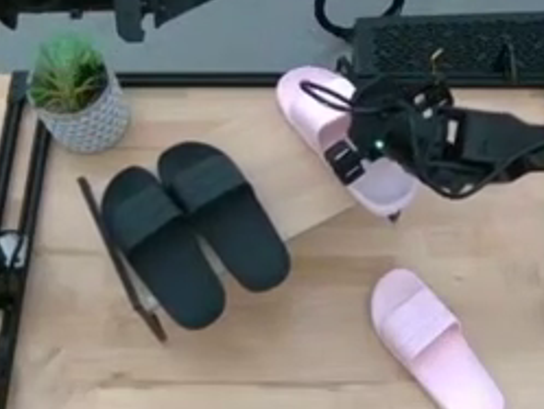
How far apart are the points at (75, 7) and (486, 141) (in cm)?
43.0
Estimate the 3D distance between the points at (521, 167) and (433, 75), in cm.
19.9
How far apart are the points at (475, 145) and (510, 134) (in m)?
0.038
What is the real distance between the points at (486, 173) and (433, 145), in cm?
6.4
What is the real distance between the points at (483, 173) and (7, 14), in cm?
49.5
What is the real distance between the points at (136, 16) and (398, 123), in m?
0.308
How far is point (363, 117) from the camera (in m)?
0.777
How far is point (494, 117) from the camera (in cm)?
74.8
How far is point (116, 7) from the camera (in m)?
0.556
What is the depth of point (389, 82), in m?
0.833
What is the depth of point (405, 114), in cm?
73.3
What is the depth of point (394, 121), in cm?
74.0
